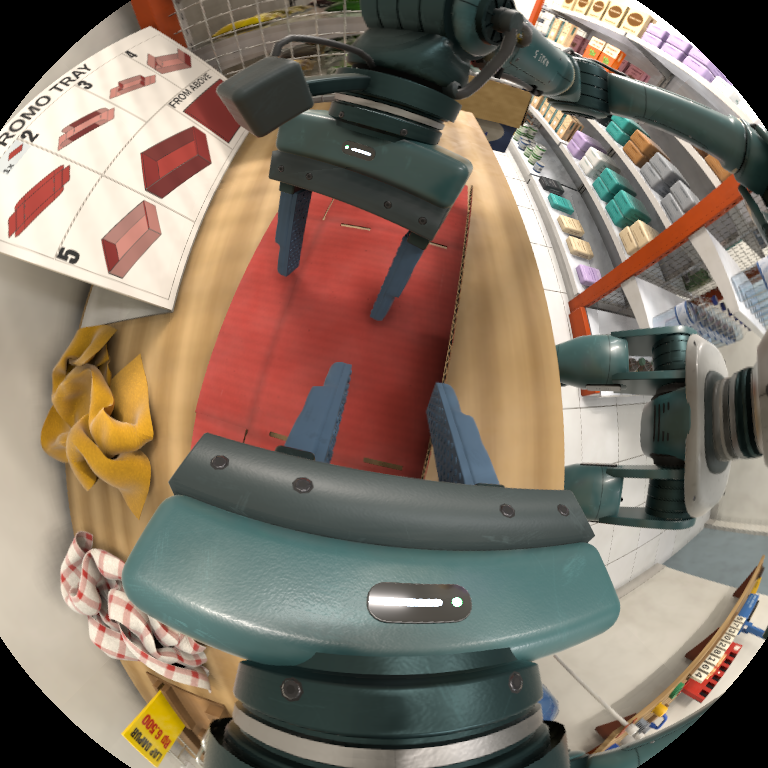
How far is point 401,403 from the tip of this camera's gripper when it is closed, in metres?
0.059

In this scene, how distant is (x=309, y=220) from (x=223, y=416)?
0.654 feet

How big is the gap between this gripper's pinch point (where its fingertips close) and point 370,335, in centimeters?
7.8

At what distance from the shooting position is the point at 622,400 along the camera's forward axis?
1.106 metres

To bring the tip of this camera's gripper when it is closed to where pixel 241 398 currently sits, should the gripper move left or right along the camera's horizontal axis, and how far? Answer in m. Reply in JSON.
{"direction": "left", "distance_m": 0.118}

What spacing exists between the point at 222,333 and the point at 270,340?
0.045 m

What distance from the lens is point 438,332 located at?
22.2 centimetres

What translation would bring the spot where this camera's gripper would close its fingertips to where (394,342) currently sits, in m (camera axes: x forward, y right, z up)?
(0.065, 0.005, 0.035)

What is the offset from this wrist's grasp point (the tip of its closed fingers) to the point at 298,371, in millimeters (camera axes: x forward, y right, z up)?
(57, -70, 12)

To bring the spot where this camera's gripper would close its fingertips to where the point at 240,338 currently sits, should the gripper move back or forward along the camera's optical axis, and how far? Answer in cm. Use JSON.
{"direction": "forward", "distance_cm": 5.5}

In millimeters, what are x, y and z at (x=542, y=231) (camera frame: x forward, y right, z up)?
(1259, 922, 887)

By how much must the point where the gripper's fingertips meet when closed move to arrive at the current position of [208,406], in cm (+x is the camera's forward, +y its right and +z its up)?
(4.3, -14.7, -1.6)

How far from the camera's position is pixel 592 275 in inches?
41.54

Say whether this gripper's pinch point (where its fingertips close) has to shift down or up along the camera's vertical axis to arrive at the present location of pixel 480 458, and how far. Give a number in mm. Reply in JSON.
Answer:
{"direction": "down", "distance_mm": 25}

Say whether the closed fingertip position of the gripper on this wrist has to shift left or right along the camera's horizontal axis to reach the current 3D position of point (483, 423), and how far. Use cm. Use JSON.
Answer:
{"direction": "right", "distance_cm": 7.7}

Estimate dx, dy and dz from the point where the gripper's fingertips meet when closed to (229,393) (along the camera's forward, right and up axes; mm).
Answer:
(47, -128, -5)

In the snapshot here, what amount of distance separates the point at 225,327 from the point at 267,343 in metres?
0.043

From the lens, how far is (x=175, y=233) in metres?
0.202

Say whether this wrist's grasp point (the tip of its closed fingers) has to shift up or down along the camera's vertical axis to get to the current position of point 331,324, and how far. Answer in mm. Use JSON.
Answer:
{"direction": "up", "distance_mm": 51}

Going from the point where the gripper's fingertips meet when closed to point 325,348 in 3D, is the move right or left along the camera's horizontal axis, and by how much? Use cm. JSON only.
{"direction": "left", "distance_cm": 5.0}
